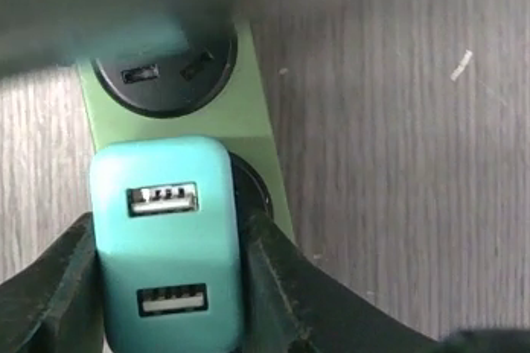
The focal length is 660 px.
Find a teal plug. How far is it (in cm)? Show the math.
Position in the image: (157, 178)
Opposite edges: (99, 256), (237, 242)
Size in the image = sqrt((237 - 99)**2 + (256 - 242)**2) = 139 px
Actual size ~ 2.4 cm
Depth = focal length * actual size / size in the image = 660 * 2.4 / 139 = 11.4 cm
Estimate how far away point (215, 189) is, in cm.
11.6
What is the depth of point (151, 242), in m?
0.115
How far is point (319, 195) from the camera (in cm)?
19.7
